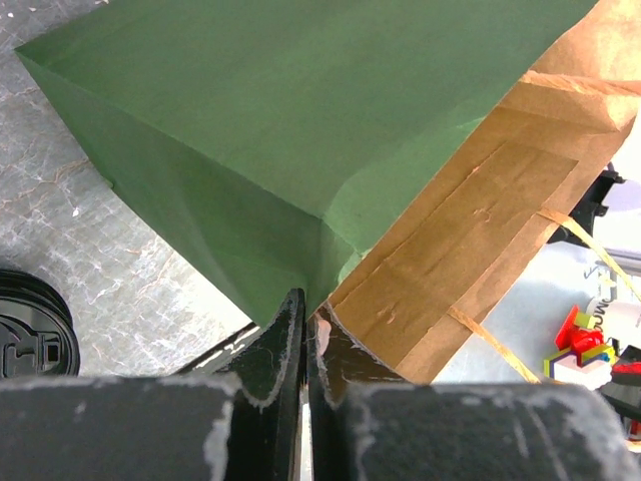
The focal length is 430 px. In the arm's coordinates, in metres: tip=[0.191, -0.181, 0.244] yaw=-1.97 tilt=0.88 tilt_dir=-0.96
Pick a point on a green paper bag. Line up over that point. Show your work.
Green paper bag: at (269, 117)
Going straight down, the gripper lands at: (145, 224)
Offset right in the picture ≈ -0.012 m, ignoring height (the point only appears right of the landing spot because of the viewpoint)
Offset up in the picture ≈ 0.059 m
Picture right, in the arm's axes = (cos(yaw), sin(yaw)) = (cos(-1.97), sin(-1.97)) = (-0.389, -0.921)
Picture up, in the arm's axes = (-sin(yaw), cos(yaw)) = (0.921, -0.389)
Move = offset right × picture right + offset up × picture up = -0.012 × (-0.389, -0.921) + 0.059 × (0.921, -0.389) = (0.059, -0.012) m
Goal = tip + move = (0.191, -0.181) + (0.059, -0.012) = (0.250, -0.193) m
Length of the move = √(0.059² + (-0.012)²) = 0.060 m
Lined up before the move (within 0.02 m)? 0.060 ≥ 0.02, so no
